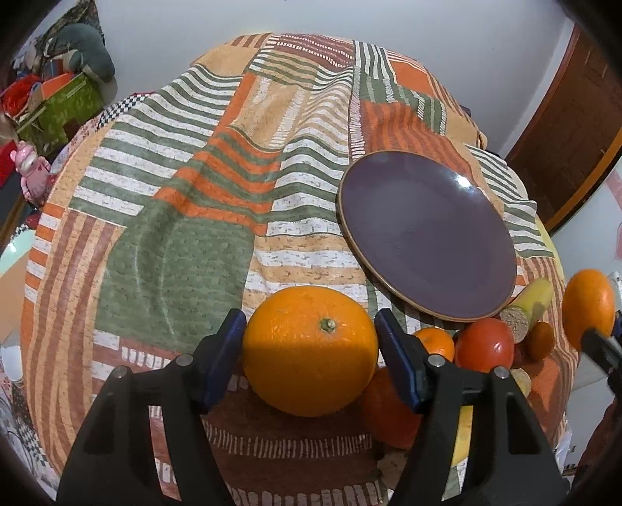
* **range to the spot at pixel (135, 359):** 11 cm
* **the spot at pixel (232, 365) camera depth:** 9 cm
* **sensor-to-spot at pixel (258, 257) distance:** 16 cm
* **depth margin the spot at pixel (247, 169) over the spot at pixel (182, 343):** 10 cm
* **estimated 3D distance, the spot at pixel (135, 359) to the spot at pixel (232, 365):** 8 cm
* **real distance the spot at pixel (182, 343) to the spot at pixel (338, 378):** 9 cm
